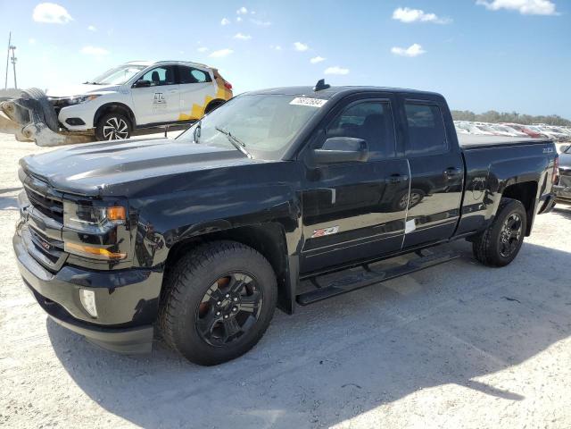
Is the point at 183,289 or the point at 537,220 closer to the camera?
the point at 183,289

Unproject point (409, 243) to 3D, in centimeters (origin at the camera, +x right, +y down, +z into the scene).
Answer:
(112, 26, 409)

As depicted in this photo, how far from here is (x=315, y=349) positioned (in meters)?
3.32

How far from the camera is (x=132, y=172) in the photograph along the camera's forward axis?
274 centimetres

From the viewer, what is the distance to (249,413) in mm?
2633

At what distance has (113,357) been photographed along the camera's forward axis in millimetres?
3113

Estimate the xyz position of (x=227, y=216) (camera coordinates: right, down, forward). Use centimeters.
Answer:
(-35, 1, 278)

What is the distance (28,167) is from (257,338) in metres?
1.97

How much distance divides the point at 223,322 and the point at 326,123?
159cm

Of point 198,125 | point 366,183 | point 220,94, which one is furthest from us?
point 220,94

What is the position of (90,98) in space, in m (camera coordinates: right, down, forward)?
(-3.69, -2.19, 8.63)

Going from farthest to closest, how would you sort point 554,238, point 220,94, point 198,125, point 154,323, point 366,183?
point 220,94 → point 554,238 → point 198,125 → point 366,183 → point 154,323

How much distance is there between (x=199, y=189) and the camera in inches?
107

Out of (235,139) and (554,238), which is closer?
(235,139)

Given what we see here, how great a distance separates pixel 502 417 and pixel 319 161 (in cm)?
193

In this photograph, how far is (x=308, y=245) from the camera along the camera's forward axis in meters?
3.30

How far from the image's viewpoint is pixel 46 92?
9031mm

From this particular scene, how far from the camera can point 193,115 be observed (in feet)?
33.6

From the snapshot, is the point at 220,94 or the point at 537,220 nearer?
the point at 537,220

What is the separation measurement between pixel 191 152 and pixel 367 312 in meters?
2.02

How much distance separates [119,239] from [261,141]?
4.52 ft

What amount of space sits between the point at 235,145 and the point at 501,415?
8.23 ft

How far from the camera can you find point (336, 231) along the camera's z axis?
343 cm
